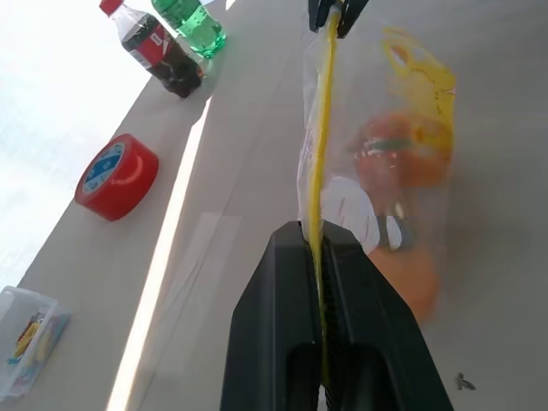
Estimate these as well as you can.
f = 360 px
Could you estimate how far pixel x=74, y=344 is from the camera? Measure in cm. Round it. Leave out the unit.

36

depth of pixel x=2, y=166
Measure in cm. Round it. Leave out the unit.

67

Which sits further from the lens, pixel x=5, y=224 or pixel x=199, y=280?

pixel x=5, y=224

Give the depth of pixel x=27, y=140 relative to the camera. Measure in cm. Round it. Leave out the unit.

70

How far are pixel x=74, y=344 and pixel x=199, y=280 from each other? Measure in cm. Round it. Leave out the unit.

17

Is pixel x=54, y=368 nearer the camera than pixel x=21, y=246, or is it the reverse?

pixel x=54, y=368

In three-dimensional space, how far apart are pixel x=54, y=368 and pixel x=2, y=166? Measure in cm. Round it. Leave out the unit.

49

